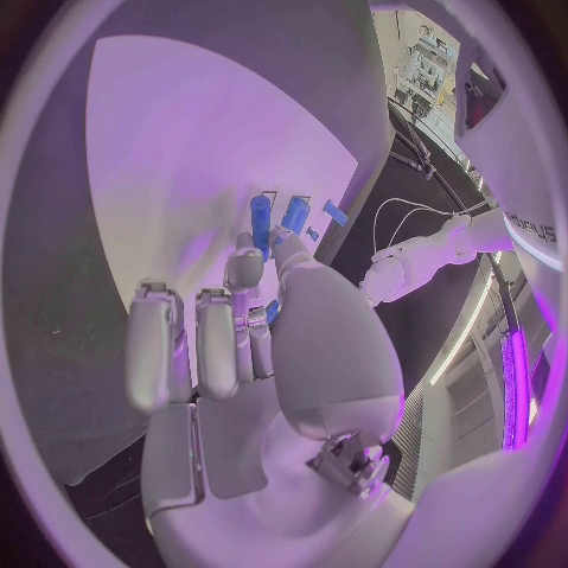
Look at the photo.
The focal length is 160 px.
the point at [208, 240] vs the point at [151, 193] nearer	the point at [151, 193]
closest between the point at [288, 108] and the point at [321, 211]	the point at [288, 108]
the point at [394, 134] depth value	43.2 cm
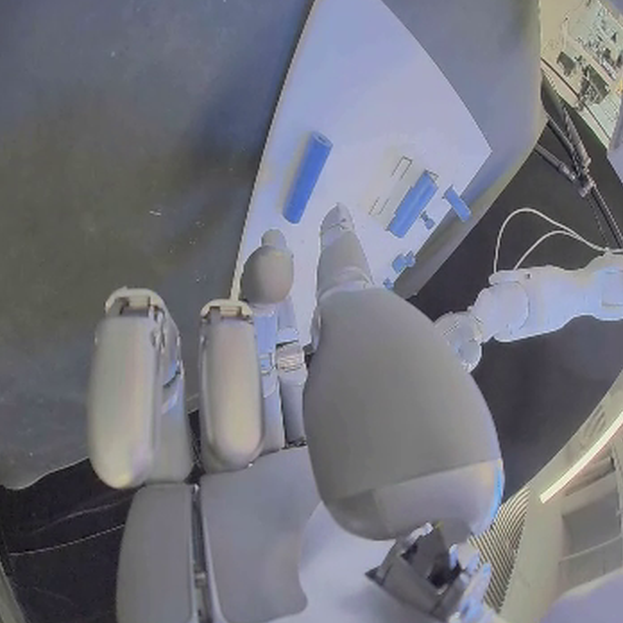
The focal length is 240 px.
the point at [305, 65] vs the point at [421, 201] nearer	the point at [305, 65]
closest between the point at [258, 185] and the point at [529, 192]	the point at [258, 185]
the point at [136, 185] depth value	9.6 cm
